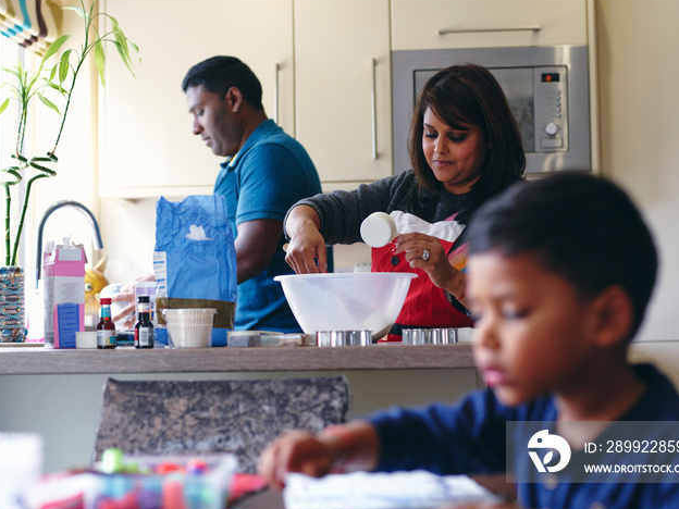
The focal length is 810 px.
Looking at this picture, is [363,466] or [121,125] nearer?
[363,466]

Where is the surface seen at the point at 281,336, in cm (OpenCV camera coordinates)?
(-9, 12, 123)

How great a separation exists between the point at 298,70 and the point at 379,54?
28 centimetres

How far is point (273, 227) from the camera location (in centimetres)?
178

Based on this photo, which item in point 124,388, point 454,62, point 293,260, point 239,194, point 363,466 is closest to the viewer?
point 363,466

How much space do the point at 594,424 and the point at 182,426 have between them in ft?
1.62

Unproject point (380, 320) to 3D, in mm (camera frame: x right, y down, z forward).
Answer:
(65, 106, 1304)

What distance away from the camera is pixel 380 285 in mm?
1279

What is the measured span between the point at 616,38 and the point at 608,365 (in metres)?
2.48

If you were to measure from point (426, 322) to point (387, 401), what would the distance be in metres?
0.46

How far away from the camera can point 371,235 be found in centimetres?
139

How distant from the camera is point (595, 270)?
64 cm

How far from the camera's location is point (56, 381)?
1.23 metres

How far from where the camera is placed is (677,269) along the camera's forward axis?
281 cm

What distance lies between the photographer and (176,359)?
1.08 metres

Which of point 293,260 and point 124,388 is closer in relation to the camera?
point 124,388

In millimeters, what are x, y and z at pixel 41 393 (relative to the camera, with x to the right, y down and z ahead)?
(-454, 212, 1235)

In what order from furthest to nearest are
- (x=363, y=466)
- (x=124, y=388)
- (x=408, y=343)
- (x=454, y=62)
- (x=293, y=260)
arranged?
1. (x=454, y=62)
2. (x=293, y=260)
3. (x=408, y=343)
4. (x=124, y=388)
5. (x=363, y=466)

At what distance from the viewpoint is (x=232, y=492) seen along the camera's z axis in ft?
2.30

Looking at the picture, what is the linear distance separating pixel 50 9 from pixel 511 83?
1.64 meters

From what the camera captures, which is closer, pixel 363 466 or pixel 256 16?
pixel 363 466

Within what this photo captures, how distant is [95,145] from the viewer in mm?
2962

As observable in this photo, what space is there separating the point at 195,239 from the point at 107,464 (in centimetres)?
74
